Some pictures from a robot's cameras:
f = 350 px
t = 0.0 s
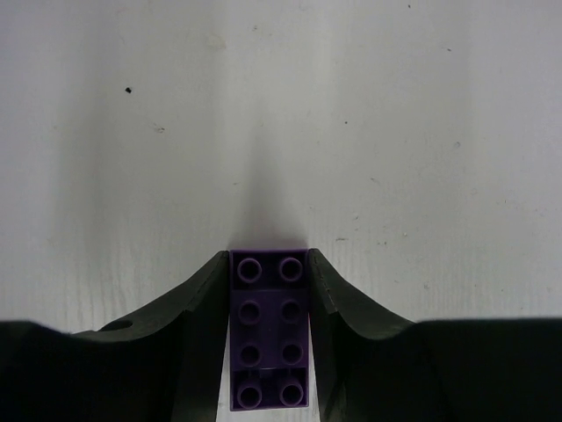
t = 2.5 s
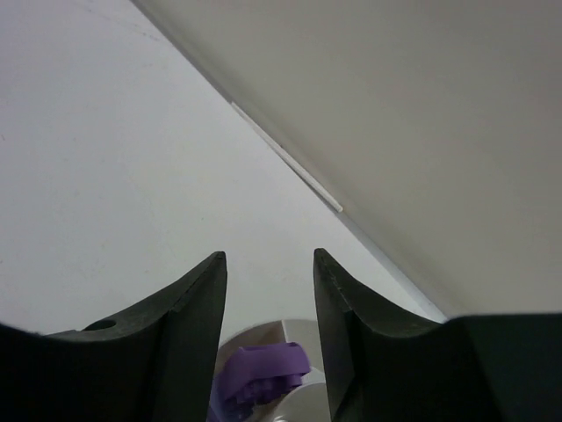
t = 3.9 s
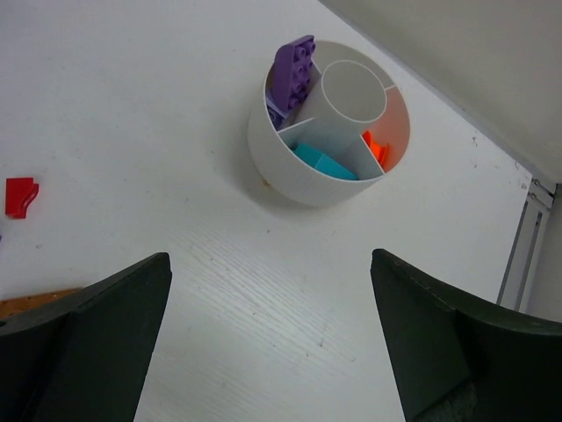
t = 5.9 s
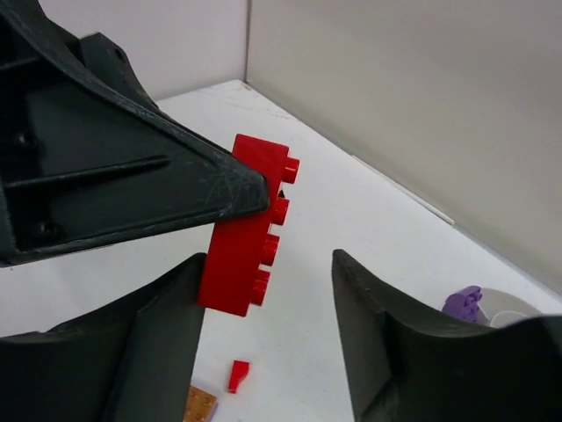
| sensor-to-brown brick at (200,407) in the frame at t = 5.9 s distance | 350 mm. |
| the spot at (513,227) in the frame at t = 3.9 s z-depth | 475 mm. |
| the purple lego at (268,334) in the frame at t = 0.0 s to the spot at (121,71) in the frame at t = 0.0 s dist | 126 mm. |
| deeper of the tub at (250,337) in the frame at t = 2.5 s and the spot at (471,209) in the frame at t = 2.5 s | The spot at (471,209) in the frame at t = 2.5 s. |
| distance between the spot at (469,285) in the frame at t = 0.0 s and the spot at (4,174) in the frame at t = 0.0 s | 212 mm. |
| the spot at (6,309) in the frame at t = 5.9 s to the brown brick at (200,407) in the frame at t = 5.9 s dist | 287 mm. |
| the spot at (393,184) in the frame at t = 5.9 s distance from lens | 665 mm. |
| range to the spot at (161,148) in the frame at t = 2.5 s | 409 mm. |
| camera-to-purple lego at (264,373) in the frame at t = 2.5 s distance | 165 mm. |
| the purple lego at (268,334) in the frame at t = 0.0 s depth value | 133 mm. |
